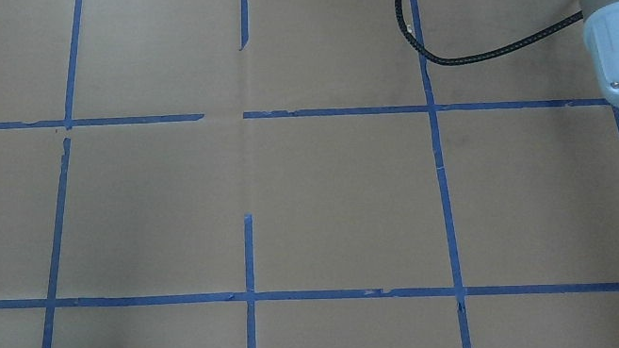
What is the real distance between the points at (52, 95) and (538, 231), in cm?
65.5
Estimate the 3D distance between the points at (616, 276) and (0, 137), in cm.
79.1
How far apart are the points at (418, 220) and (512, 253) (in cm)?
11.4
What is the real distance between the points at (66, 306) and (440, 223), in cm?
46.6
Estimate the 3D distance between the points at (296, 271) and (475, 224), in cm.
22.6
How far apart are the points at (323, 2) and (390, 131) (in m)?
0.218
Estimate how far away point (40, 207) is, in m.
0.845
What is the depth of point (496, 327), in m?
0.757
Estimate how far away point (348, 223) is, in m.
0.815
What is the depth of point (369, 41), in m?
0.919
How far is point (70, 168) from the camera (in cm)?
86.5
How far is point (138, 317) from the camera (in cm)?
77.8
